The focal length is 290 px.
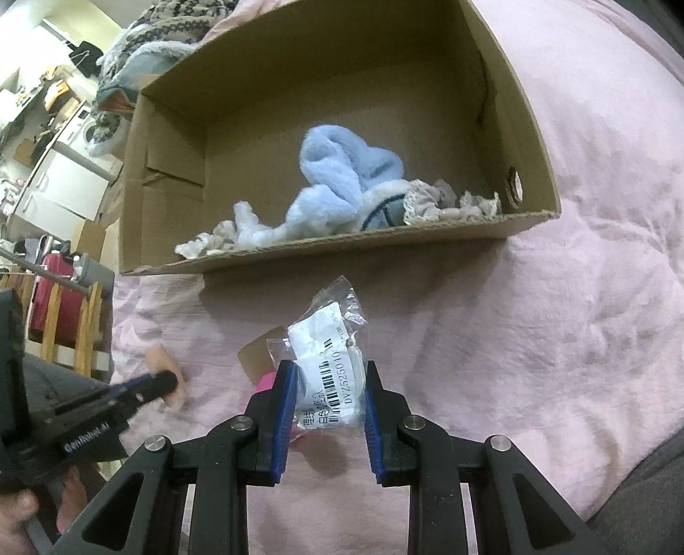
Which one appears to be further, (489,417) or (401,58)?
(401,58)

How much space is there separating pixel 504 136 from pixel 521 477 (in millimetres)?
172

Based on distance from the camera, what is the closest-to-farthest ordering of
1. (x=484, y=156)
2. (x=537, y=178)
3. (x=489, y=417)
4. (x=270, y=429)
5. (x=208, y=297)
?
(x=270, y=429) → (x=537, y=178) → (x=489, y=417) → (x=484, y=156) → (x=208, y=297)

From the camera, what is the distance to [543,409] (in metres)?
0.124

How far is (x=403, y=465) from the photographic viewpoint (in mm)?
62

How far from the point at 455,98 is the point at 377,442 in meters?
0.252

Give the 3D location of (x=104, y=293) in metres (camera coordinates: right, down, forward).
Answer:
(-1.348, 0.066, 1.212)

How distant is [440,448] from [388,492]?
0.107m

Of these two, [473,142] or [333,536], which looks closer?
[333,536]

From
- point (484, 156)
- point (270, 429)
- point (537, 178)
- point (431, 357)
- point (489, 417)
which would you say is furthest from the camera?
point (484, 156)

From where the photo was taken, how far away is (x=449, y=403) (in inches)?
5.85

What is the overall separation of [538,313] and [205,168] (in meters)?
0.333

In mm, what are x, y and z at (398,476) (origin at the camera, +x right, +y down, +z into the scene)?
(16, 52, 61)

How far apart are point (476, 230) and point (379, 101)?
162 mm

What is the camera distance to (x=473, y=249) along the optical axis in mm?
182

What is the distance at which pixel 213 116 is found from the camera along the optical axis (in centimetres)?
26.0

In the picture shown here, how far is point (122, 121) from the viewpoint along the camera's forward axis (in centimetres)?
53.4

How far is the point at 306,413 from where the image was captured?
4.39 inches

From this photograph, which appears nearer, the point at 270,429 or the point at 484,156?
the point at 270,429

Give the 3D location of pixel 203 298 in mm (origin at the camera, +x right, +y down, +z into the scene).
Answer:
(-127, 18, 242)

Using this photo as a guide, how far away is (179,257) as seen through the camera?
0.238 m

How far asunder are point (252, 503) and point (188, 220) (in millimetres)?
261

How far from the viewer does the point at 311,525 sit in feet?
0.447
